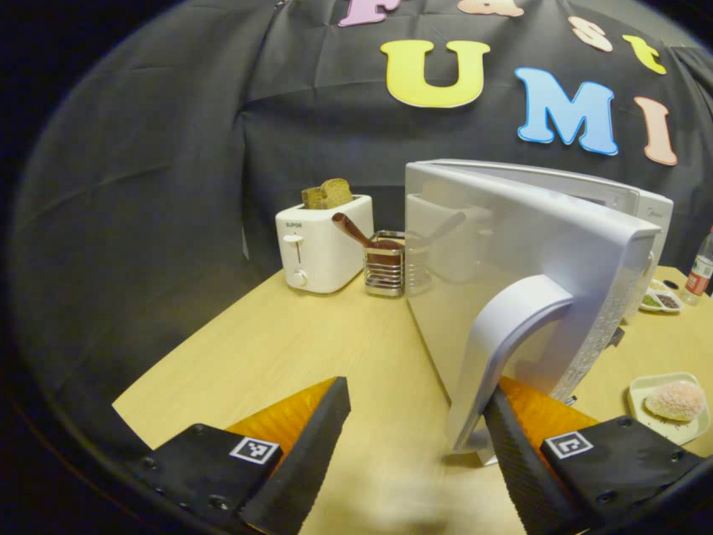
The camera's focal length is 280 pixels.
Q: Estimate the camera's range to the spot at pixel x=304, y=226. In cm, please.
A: 46.8
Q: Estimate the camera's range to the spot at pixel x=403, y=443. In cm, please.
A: 22.8
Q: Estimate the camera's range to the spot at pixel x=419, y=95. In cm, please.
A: 63.6
